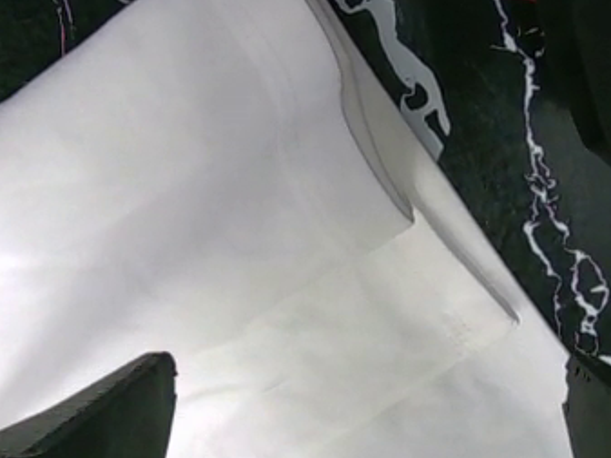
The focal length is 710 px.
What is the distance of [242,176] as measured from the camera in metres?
0.205

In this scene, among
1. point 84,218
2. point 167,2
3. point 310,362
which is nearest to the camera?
point 167,2

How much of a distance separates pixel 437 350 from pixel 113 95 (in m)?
0.127

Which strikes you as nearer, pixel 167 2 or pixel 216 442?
pixel 167 2

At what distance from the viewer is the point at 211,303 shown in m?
0.220

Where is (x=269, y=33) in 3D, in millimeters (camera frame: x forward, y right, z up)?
(187, -9, 50)

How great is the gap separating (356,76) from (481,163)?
0.047 m

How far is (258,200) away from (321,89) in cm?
3.6

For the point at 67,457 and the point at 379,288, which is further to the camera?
the point at 379,288

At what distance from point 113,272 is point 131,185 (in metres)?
0.028

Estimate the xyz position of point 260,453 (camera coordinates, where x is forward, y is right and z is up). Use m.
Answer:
(0.244, -0.016, -0.078)

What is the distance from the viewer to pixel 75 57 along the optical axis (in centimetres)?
18.8

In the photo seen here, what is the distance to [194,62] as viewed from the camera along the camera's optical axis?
0.190 meters

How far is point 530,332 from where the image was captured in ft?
0.770

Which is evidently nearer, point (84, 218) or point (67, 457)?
point (67, 457)

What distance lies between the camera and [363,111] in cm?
19.9

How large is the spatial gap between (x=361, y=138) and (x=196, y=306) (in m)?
0.072

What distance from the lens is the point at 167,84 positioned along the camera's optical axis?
0.192 meters

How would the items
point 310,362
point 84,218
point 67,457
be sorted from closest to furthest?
point 67,457
point 84,218
point 310,362

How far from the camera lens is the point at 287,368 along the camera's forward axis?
0.758 ft

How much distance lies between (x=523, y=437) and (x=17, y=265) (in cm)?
18.1

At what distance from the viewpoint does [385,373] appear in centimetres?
23.5

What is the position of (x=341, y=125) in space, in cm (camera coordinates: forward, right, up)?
(20.0, 1.0, 2.9)
